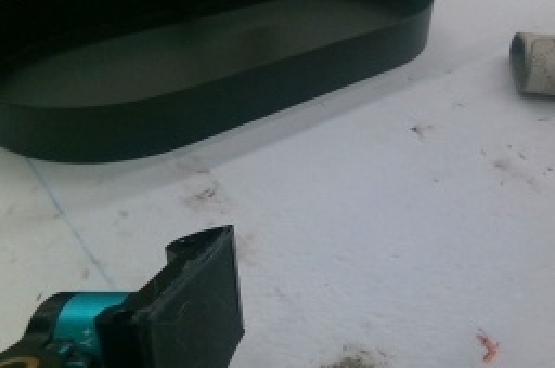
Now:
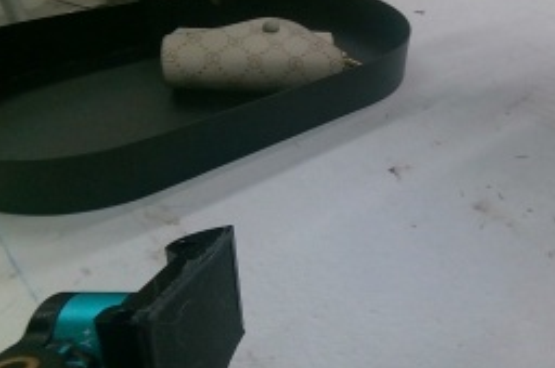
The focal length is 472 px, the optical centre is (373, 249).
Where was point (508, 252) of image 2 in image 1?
[527, 206]
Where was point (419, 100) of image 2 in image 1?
[441, 64]
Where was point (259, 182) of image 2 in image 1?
[285, 138]
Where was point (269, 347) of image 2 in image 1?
[296, 285]
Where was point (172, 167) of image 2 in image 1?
[202, 121]
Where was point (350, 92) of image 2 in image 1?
[373, 53]
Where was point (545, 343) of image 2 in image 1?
out of view
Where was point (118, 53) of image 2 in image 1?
[148, 16]
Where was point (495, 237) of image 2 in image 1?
[515, 192]
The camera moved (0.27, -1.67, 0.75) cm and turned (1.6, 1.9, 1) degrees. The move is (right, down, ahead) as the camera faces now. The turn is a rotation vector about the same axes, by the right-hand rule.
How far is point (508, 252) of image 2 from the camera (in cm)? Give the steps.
In image 1: (527, 206)
Lens distortion: small
Without the rotation = (527, 206) rotated by (-1.6, -1.9, -1) degrees = (509, 217)
Disparity in y = 217 - 252 = -35 px
Pixels from centre = 217 - 249 = -32 px
Depth = (focal length * move down - pixels from centre * move ahead) / disparity = (472 * (-1.67) - (-32) * 0.75) / (-35) = (-788.24 - (-24)) / (-35) = -764.24 / (-35) = 21.8 cm
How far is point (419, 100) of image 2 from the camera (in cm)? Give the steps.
In image 1: (441, 64)
Lens distortion: small
Without the rotation = (441, 64) rotated by (-1.6, -1.9, -1) degrees = (421, 79)
Disparity in y = 79 - 100 = -21 px
Pixels from centre = 79 - 249 = -170 px
Depth = (focal length * move down - pixels from centre * move ahead) / disparity = (472 * (-1.67) - (-170) * 0.75) / (-21) = (-788.24 - (-127.5)) / (-21) = -660.74 / (-21) = 31.5 cm
